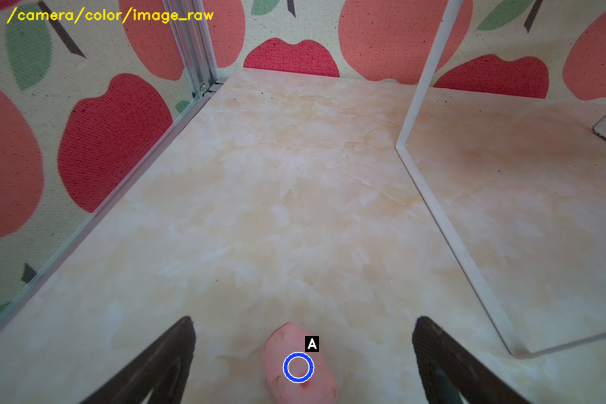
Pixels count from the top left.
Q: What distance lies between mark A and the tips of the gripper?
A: Approx. 1.6 inches
